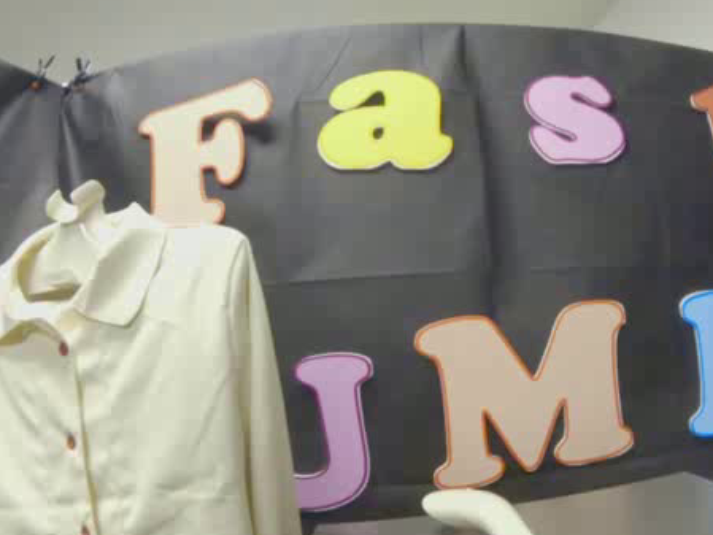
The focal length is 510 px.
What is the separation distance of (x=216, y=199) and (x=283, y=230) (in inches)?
6.11

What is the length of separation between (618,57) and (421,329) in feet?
2.641

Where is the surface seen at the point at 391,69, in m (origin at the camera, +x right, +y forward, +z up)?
(0.047, 0.949, 0.456)

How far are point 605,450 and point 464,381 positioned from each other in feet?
0.940

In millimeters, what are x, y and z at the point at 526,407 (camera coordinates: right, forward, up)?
(271, 763, -256)

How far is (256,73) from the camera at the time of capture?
3.216 feet

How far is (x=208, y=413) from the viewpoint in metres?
0.426

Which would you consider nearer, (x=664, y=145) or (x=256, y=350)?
(x=256, y=350)

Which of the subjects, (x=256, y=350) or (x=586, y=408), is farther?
(x=586, y=408)

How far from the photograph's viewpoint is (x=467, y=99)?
2.989 ft

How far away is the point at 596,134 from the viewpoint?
2.865 feet

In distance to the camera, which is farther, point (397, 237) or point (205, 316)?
point (397, 237)

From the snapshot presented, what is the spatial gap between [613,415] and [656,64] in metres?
0.886

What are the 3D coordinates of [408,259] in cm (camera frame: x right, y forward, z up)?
(8.4, 83.5, 1.5)

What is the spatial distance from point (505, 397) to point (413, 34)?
0.848 m

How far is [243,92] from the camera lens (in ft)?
3.175

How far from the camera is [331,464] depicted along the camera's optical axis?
29.88 inches

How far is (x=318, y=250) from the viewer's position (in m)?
0.855

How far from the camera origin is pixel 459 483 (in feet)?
2.427

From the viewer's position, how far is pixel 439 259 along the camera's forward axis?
832 millimetres

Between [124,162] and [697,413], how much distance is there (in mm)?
1242
